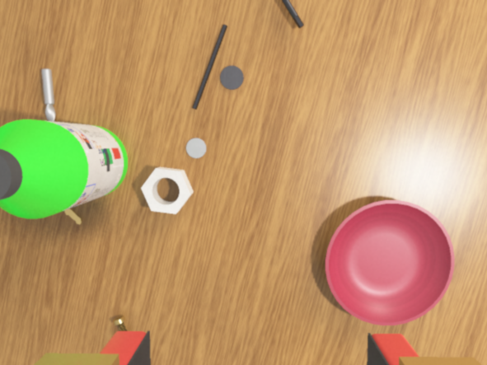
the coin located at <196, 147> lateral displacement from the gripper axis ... 5.8 centimetres left.
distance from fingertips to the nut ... 26.5 centimetres.
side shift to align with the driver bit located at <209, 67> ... 4.4 centimetres left.
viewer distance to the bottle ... 28.6 centimetres.
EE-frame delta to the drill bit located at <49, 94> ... 18.8 centimetres left / 12.6 centimetres up / 24.9 centimetres forward.
